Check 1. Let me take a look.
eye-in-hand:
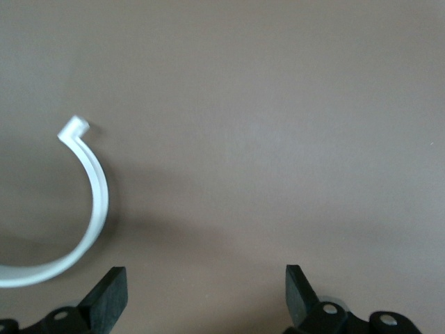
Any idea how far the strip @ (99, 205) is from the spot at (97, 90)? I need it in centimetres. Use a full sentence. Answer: distance from the strip @ (99, 205) to the spot at (97, 90) is roughly 11.7 centimetres
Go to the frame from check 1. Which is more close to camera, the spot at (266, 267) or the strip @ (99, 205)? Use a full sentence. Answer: For the spot at (266, 267) versus the strip @ (99, 205), closer to the camera is the strip @ (99, 205).
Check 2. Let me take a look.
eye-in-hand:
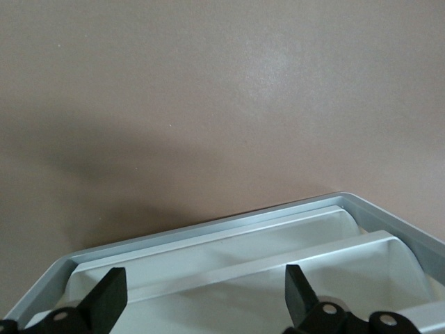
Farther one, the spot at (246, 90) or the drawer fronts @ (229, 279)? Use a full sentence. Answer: Of the spot at (246, 90) and the drawer fronts @ (229, 279), the one farther from the camera is the spot at (246, 90).
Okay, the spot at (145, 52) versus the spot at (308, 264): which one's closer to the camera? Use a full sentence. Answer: Between the spot at (145, 52) and the spot at (308, 264), the one more in the foreground is the spot at (308, 264).
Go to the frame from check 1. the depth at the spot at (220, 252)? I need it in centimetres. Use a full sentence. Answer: The range from the camera to the spot at (220, 252) is 30.6 centimetres.
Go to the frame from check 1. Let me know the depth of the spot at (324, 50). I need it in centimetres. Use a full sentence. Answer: The estimated depth of the spot at (324, 50) from the camera is 30.8 centimetres.
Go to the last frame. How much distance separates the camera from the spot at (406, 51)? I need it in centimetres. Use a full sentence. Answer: The estimated depth of the spot at (406, 51) from the camera is 24.0 centimetres.
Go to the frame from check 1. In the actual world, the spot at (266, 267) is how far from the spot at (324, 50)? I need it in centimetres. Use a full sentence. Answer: From the spot at (266, 267) to the spot at (324, 50) it is 26.1 centimetres.
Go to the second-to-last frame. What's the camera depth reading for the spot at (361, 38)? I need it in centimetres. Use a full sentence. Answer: The spot at (361, 38) is at a depth of 31.4 centimetres.
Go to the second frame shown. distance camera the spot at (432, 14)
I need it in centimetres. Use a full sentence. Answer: Seen from the camera, the spot at (432, 14) lies at a depth of 23.4 centimetres.
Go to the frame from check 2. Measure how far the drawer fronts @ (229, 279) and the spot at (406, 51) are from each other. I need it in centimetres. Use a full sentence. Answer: From the drawer fronts @ (229, 279) to the spot at (406, 51) it is 24.8 centimetres.
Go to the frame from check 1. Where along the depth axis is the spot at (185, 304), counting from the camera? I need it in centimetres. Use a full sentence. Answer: The photo places the spot at (185, 304) at a depth of 30.4 centimetres.
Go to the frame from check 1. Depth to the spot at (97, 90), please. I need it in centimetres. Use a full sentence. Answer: In camera coordinates, the spot at (97, 90) has a depth of 27.4 centimetres.
